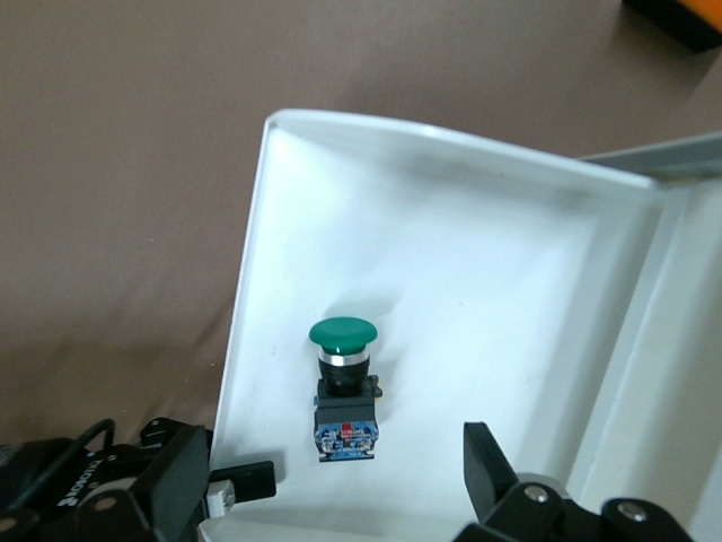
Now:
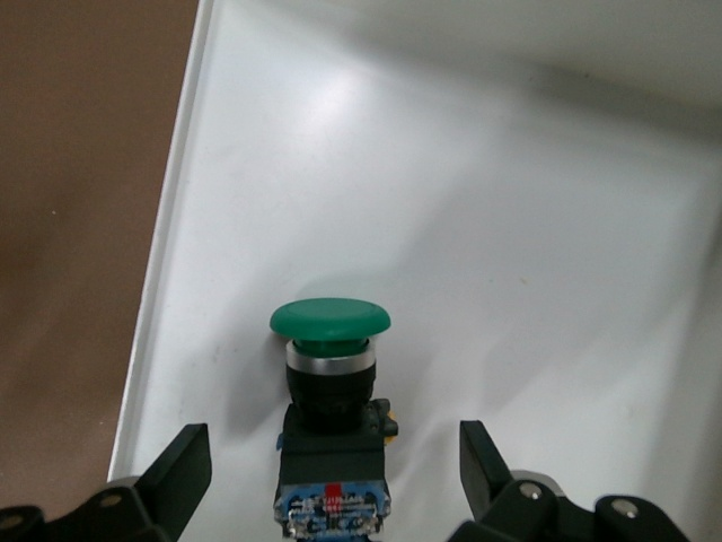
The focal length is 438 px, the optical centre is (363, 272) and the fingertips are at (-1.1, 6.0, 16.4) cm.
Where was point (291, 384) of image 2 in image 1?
[321, 369]
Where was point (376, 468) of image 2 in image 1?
[370, 414]
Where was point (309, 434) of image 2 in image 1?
[332, 396]
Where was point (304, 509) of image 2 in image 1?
[330, 437]
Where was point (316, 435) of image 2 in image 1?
[336, 397]
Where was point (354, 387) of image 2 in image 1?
[357, 371]
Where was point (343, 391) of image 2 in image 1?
[351, 373]
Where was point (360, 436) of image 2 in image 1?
[361, 397]
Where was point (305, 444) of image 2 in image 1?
[330, 402]
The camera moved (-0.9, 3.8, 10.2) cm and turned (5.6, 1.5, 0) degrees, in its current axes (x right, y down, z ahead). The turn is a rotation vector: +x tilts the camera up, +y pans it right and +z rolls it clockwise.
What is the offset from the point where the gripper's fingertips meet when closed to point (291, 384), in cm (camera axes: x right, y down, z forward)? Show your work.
In image 1: (321, 369)
Lens distortion: small, but the point shifts too little to triangulate reliably
Depth by eye ≈ 17.0 cm
Right of the camera = (x - centre x) · depth / focal length = (291 - 363) · 17.0 / 438 = -2.8 cm
Down from the camera = (y - centre y) · depth / focal length = (384 - 272) · 17.0 / 438 = 4.3 cm
From the fingertips = (right, down, depth) - fingertips = (-2.8, 4.3, 17.0) - (-1.1, 6.0, 16.4) = (-1.7, -1.7, 0.6) cm
Would closing now pinch that exact spot? maybe
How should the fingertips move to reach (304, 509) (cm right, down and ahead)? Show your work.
In image 1: (330, 437)
Lens distortion: small, but the point shifts too little to triangulate reliably
Depth by eye ≈ 14.7 cm
Right of the camera = (x - centre x) · depth / focal length = (304 - 363) · 14.7 / 438 = -2.0 cm
Down from the camera = (y - centre y) · depth / focal length = (509 - 272) · 14.7 / 438 = 8.0 cm
From the fingertips = (right, down, depth) - fingertips = (-2.0, 8.0, 14.7) - (-1.1, 6.0, 16.4) = (-0.9, 2.0, -1.7) cm
Would closing now pinch that exact spot? no
